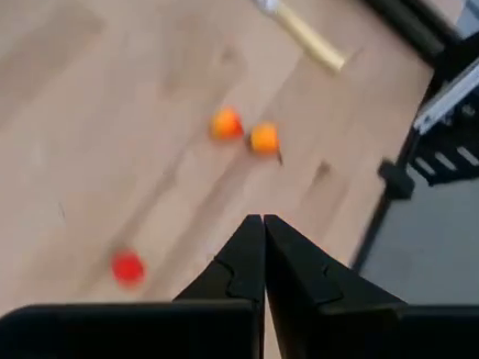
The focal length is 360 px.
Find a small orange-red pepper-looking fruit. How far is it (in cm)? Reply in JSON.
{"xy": [227, 130], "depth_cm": 36.8}
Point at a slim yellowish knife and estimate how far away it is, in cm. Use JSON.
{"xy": [310, 40], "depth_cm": 44.9}
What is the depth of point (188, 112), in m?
0.379
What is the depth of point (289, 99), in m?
0.429
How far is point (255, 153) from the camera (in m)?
0.398
